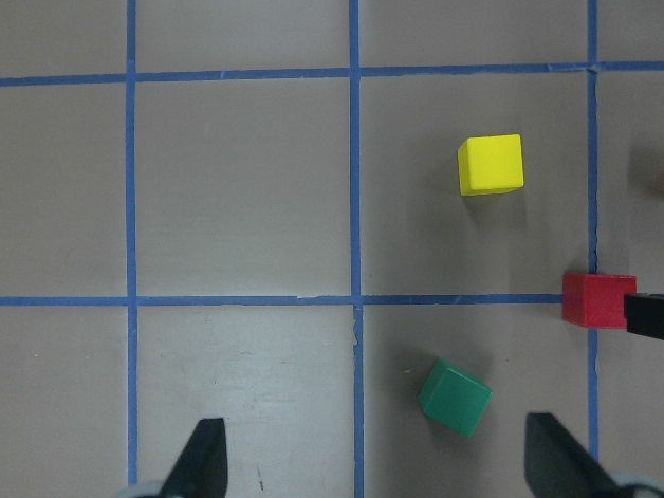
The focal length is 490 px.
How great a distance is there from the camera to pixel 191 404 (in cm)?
51.9

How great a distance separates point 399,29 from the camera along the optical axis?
50.9cm

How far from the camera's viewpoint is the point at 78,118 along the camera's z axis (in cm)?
52.6

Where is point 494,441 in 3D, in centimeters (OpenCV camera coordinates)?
(16.8, 19.9, 50.4)

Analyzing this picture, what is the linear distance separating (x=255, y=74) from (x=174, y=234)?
18.9cm

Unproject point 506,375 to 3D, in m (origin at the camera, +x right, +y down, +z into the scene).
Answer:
(0.181, 0.131, 0.504)

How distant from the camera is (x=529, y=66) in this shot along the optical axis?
0.502 meters

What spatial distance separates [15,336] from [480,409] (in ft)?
1.607

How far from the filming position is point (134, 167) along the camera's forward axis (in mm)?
523

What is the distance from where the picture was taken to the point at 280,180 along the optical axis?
0.515 meters

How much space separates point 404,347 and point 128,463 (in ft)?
1.046

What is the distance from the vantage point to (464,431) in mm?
461

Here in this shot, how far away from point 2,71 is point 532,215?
23.08 inches

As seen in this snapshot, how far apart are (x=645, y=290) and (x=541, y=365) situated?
131 mm

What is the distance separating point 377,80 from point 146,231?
0.292 m

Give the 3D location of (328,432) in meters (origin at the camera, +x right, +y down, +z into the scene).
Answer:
(-0.004, 0.193, 0.512)

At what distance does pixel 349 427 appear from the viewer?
51.1 cm

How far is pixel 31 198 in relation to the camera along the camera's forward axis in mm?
528
